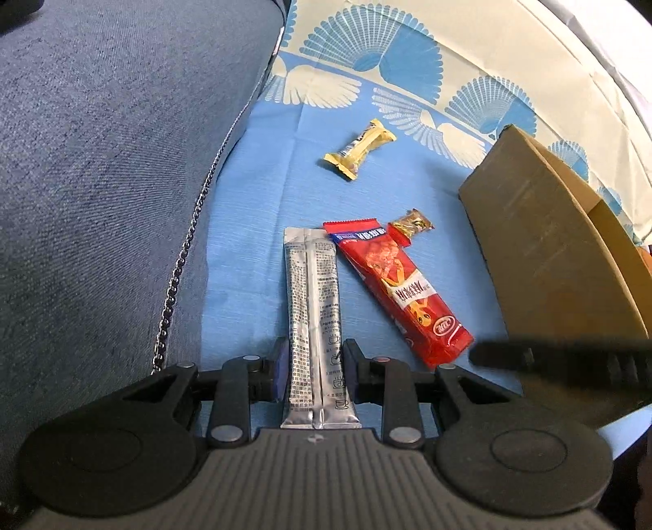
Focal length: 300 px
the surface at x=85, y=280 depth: 0.06m
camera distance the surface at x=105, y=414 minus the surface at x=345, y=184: -0.25m
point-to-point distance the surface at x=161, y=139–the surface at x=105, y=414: 0.10m
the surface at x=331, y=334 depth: 0.16m
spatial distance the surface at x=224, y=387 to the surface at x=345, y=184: 0.26m
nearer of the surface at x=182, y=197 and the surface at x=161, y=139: the surface at x=161, y=139
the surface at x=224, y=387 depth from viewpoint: 0.08m
